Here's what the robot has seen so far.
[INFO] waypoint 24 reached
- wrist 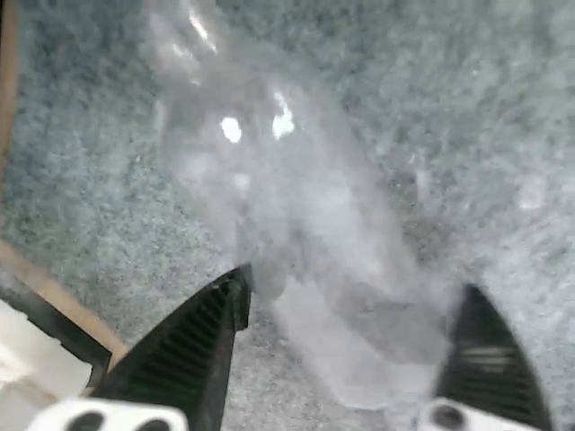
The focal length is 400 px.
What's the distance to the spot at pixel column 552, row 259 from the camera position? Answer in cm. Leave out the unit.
13.0
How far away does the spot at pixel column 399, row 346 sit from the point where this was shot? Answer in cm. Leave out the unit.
15.1
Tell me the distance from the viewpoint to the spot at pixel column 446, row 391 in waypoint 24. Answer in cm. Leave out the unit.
8.2
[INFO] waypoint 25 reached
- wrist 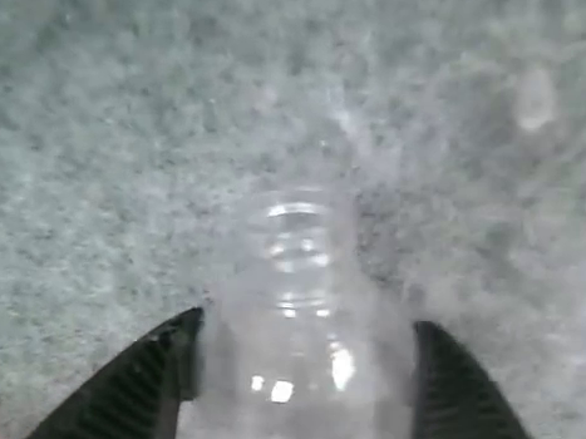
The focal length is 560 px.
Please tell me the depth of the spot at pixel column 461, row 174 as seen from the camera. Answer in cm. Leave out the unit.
11.0
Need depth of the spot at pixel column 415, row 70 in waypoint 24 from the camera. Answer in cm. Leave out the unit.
10.6
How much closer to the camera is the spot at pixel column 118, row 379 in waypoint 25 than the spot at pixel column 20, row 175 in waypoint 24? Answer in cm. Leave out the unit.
2.4
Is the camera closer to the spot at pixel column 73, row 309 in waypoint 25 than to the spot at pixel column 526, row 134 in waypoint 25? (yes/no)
no
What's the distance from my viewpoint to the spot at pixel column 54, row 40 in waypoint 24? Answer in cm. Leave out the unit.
10.7
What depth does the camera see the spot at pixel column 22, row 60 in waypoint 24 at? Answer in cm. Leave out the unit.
10.9
